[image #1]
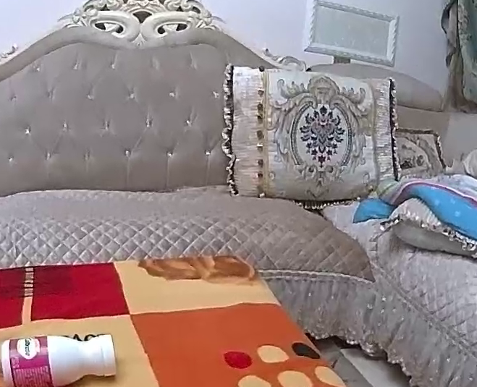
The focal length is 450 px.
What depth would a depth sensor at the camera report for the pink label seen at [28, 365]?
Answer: 0.35 metres
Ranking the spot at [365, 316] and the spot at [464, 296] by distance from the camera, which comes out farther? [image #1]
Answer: The spot at [365, 316]
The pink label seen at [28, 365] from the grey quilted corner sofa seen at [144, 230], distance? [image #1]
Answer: 0.89 metres
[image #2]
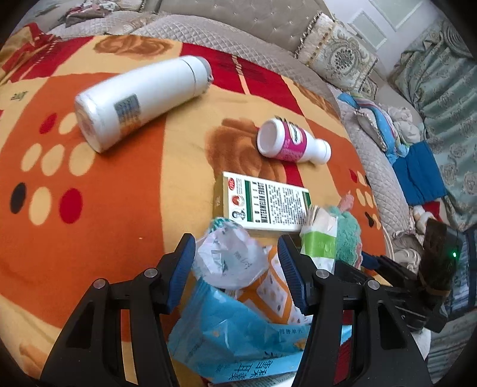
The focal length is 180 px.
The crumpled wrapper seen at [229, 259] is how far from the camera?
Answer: 0.11 metres
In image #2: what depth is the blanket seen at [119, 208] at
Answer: 0.14 metres
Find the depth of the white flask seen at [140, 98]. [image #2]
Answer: 0.13 metres
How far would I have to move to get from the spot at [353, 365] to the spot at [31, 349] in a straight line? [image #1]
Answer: 1.13 metres
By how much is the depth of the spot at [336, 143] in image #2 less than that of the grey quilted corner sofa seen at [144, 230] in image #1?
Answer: 0.88 metres
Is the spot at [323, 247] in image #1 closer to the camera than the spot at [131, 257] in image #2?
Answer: Nope
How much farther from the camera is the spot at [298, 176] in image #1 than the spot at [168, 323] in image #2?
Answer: 1.56 metres
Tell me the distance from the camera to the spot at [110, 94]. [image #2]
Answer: 0.11 metres
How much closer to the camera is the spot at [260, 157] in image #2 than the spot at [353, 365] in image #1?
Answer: 1.04 metres
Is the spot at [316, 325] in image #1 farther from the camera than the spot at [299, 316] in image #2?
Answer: Yep
